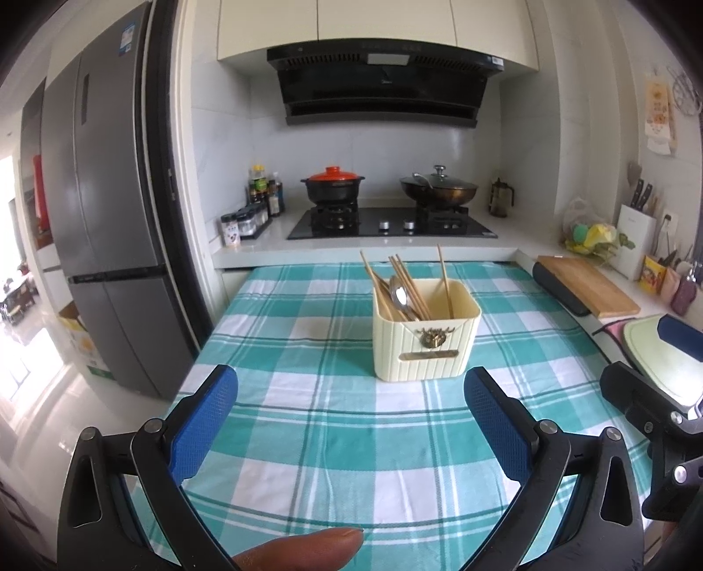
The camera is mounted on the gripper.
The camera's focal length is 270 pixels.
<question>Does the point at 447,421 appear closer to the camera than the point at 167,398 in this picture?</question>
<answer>Yes</answer>
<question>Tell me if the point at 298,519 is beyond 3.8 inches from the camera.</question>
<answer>Yes</answer>
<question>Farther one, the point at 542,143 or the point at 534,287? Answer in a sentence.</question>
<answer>The more distant is the point at 542,143.</answer>
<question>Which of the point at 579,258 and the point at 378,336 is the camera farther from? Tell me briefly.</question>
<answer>The point at 579,258, by depth.</answer>
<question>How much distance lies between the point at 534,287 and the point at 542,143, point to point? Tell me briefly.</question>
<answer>Looks like 25.5 inches.</answer>
